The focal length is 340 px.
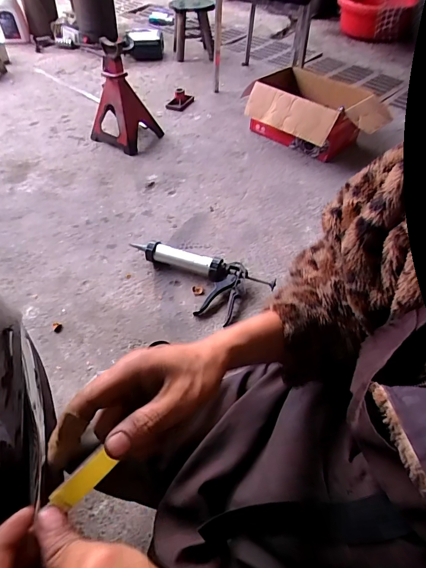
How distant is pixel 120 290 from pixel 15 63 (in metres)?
1.930

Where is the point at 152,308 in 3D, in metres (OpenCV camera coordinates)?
(-0.176, 0.070, 0.990)

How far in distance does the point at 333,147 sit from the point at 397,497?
143.4 cm

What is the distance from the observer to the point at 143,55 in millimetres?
2138

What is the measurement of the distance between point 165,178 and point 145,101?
73.2 centimetres

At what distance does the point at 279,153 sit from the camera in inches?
58.43

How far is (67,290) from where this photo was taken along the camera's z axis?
1.033 metres

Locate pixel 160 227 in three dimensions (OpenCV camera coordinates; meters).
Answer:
(-0.184, -0.196, 1.195)

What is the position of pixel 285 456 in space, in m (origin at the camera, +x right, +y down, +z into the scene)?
(0.086, 0.206, 0.407)

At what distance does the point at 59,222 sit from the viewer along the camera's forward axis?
1.247 metres

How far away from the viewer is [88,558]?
18.7 centimetres

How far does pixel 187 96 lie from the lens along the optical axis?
5.708ft

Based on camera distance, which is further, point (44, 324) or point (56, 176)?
point (56, 176)

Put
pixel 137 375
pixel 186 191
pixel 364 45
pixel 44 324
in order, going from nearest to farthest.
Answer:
pixel 137 375 < pixel 44 324 < pixel 186 191 < pixel 364 45

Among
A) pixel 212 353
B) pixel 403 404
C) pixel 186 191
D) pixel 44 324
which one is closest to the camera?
pixel 403 404

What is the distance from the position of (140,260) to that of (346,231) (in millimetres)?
869

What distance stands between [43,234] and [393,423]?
4.063 feet

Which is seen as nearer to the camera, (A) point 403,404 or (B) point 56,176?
(A) point 403,404

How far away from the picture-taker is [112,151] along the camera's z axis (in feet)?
4.977

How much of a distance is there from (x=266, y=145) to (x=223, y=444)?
1.359 metres

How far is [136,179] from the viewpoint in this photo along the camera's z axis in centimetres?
137.9

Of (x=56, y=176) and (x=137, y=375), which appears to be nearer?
(x=137, y=375)

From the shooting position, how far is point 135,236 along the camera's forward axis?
1.176 m
